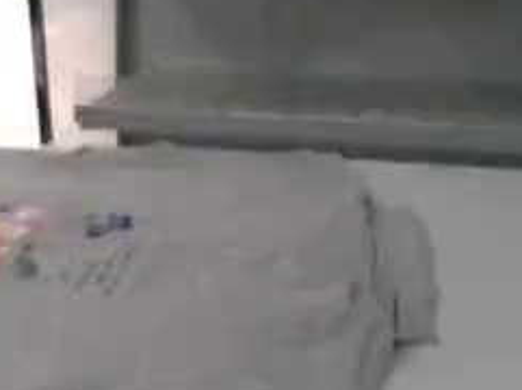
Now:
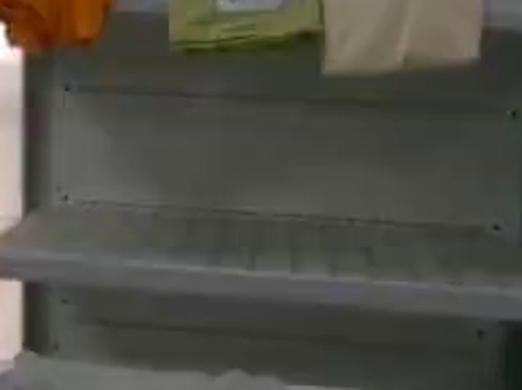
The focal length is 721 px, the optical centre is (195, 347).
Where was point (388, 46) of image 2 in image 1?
out of view
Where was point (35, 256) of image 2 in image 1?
[135, 110]
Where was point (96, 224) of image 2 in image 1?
[183, 86]
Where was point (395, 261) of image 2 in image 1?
[442, 108]
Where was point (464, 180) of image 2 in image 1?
[512, 37]
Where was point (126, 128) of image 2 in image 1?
[206, 0]
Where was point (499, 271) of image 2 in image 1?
out of view
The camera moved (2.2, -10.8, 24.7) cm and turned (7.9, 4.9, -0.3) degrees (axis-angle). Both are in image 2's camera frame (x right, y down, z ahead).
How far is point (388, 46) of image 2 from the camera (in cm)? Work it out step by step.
Same point in image 1: out of view, so can't triangulate
Depth by eye ≈ 87.6 cm
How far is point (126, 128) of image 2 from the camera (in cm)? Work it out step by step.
Same point in image 1: (206, 0)
Lens distortion: small
With the camera's turn undone = (206, 0) rotated by (-7.9, -4.9, 0.3) degrees = (147, 115)
Shift in x = 147 - 126 = 21 px
Pixels from centre = 147 - 195 = -48 px
Depth = (focal length * move right - pixels from centre * move ahead) / shift = (721 * 2.2 - (-48) * 24.7) / 21 = (1586.2 - (-1185.6)) / 21 = 2771.8 / 21 = 132.0 cm
